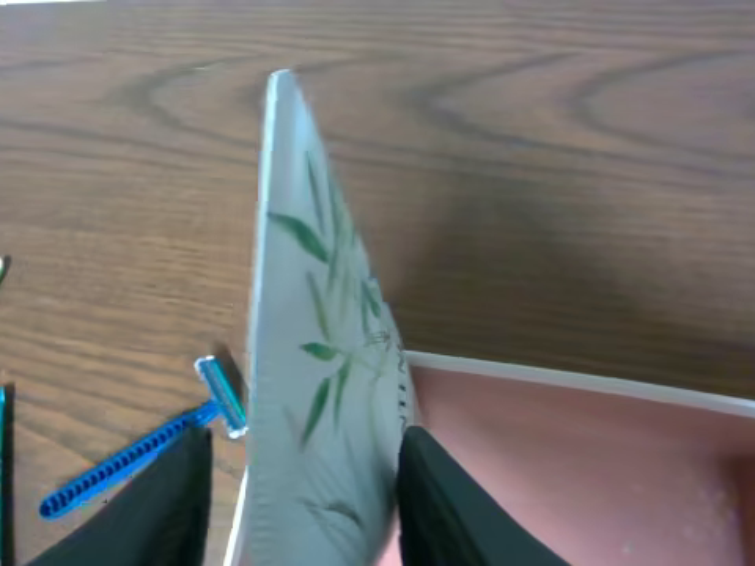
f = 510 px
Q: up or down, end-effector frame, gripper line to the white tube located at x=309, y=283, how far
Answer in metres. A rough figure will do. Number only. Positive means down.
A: -0.04
